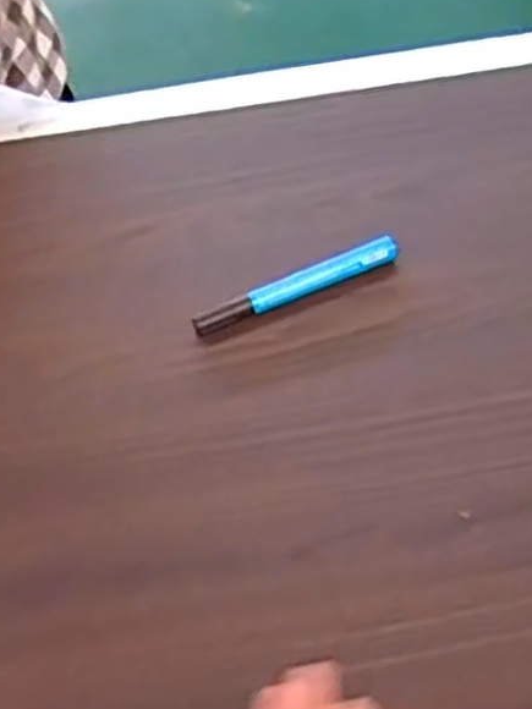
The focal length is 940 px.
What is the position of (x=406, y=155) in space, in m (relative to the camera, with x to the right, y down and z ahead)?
(0.118, -0.167, 0.786)

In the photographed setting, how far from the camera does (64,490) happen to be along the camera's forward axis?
1.992 ft

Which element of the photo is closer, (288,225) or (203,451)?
(203,451)

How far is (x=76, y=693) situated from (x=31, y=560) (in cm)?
8.8

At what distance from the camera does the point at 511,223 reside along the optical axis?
0.736 m

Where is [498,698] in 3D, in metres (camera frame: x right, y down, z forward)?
(0.129, 0.191, 0.521)

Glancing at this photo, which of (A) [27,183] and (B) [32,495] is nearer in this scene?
(B) [32,495]

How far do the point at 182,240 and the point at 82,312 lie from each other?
0.100m

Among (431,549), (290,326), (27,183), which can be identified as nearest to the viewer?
(431,549)

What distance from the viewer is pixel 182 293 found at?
0.730 metres

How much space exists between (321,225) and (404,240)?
0.225ft

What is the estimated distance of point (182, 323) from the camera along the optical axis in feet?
2.293

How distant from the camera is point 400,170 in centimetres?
77.6

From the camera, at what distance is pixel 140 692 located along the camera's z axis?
1.756ft

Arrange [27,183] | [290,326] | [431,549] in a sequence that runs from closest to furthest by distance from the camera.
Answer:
[431,549], [290,326], [27,183]

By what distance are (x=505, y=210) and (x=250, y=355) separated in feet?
0.798

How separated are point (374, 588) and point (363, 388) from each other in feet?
0.484

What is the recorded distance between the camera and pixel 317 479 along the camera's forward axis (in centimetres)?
61.0

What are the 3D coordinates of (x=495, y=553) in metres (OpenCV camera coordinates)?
(0.141, 0.121, 0.573)

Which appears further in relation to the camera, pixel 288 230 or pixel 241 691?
pixel 288 230

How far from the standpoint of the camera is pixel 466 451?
617 millimetres

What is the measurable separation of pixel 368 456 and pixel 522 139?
33.4 centimetres

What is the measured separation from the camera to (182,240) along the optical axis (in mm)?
758
